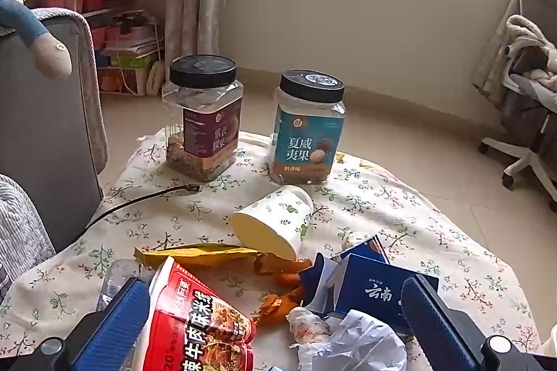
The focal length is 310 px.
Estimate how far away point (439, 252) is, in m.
0.401
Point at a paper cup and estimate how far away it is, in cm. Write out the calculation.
Position in the image: (272, 225)
Edge pixels: (244, 207), (307, 228)
Size in the image = √((307 - 244)² + (228 - 207)²) = 66 px
True size ≈ 7.6 cm
Depth = focal length × true size / size in the image = 310 × 7.6 / 66 = 35.7 cm
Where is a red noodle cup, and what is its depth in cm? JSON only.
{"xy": [193, 355], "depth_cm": 18.8}
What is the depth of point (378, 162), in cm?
115.5
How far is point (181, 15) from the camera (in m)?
1.199
